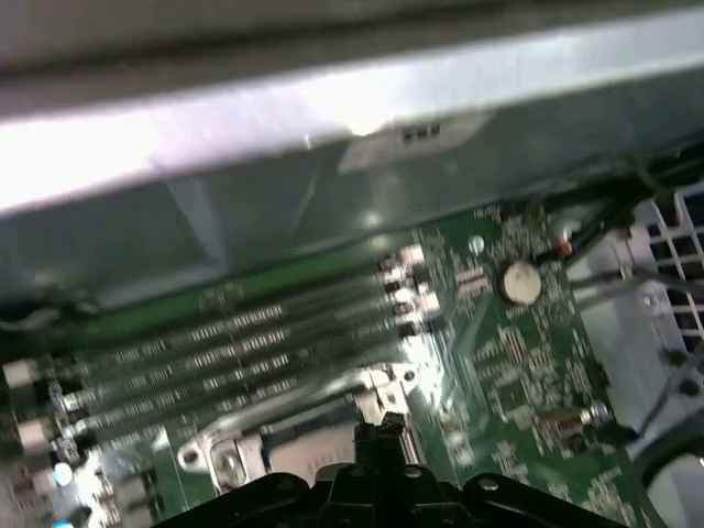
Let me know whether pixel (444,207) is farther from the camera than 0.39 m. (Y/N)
N
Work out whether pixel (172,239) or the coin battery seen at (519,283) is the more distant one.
coin battery seen at (519,283)
